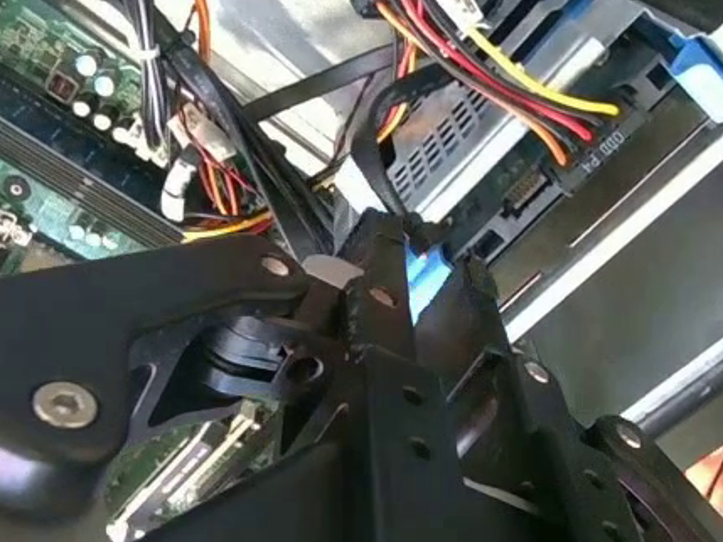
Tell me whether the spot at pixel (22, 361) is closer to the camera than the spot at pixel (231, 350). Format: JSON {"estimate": true}
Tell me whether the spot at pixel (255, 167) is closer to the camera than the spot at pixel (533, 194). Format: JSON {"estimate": false}
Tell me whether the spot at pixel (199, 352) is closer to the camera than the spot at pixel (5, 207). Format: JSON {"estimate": true}
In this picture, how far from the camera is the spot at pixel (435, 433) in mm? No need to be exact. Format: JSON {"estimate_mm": 84}
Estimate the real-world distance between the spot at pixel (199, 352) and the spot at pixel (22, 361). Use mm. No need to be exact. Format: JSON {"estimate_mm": 34}
